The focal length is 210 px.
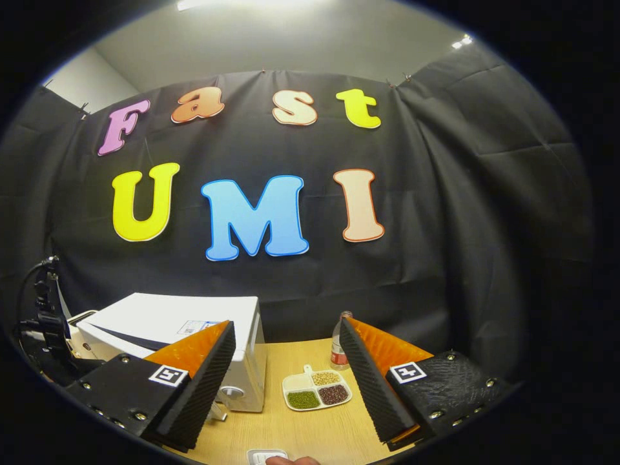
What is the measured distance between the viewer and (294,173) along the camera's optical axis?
676 mm

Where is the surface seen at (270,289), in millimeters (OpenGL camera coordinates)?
(-128, -215, -652)

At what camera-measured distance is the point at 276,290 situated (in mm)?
655

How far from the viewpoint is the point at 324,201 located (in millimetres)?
697

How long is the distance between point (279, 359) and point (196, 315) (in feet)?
1.005

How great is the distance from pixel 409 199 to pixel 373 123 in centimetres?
38.4

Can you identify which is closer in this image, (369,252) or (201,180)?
(201,180)

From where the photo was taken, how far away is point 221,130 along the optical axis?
61.0cm

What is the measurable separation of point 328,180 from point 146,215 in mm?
656

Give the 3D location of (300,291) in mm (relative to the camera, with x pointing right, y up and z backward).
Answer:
(-28, -224, -667)

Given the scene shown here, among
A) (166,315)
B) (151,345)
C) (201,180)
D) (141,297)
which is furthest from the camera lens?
(201,180)

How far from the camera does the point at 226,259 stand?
0.632m

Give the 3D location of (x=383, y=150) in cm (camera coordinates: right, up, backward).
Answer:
(30.6, 36.9, -73.5)

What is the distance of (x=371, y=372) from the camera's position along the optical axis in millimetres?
74

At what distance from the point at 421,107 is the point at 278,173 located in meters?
0.762

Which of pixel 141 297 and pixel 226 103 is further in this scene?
pixel 226 103

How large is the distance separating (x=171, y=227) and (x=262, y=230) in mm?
318

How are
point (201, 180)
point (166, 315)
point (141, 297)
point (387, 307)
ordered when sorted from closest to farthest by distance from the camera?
point (166, 315), point (141, 297), point (201, 180), point (387, 307)

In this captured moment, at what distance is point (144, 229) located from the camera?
538 millimetres

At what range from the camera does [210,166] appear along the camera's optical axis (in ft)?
1.999

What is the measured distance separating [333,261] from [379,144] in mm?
553

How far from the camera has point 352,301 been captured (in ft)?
2.237
